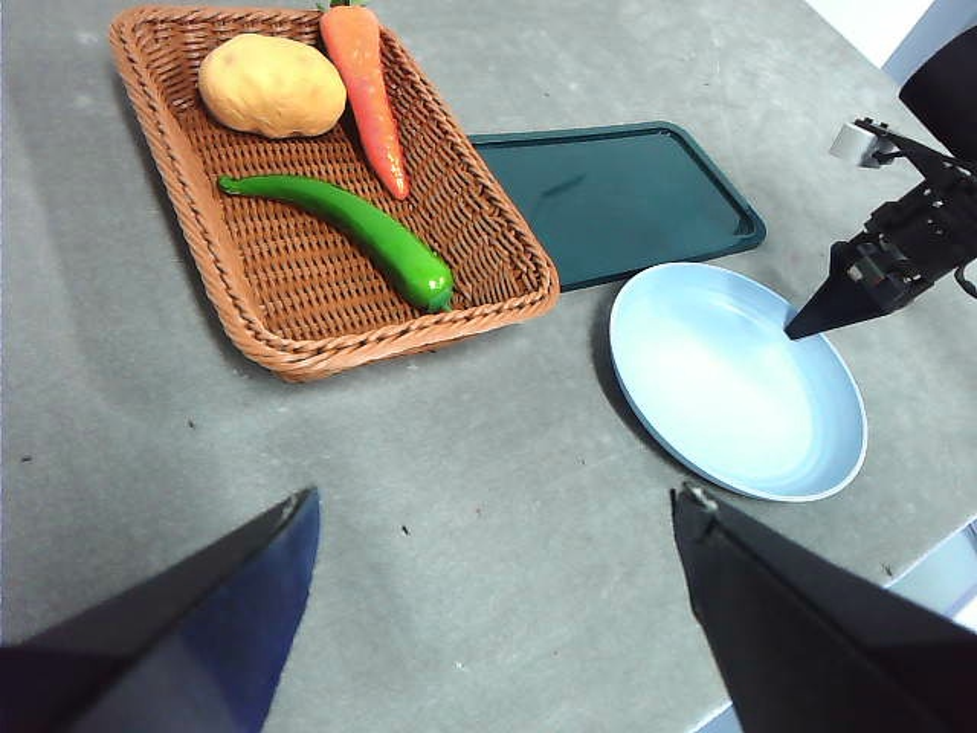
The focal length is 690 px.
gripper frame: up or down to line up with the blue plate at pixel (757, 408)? Down
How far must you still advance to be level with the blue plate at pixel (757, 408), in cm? 34.4 cm
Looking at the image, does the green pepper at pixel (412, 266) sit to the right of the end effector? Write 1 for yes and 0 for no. 0
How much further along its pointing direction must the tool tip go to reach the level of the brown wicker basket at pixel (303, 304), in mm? 283 mm
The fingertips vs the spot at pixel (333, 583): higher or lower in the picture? Higher
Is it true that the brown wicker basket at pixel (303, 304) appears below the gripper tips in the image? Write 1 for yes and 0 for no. 0
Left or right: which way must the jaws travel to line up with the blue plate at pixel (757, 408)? Right
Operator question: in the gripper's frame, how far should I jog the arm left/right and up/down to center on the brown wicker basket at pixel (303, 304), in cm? Left by 11.6 cm, down by 3.7 cm
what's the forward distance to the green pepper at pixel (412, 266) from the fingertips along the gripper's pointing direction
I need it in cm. 29.4 cm
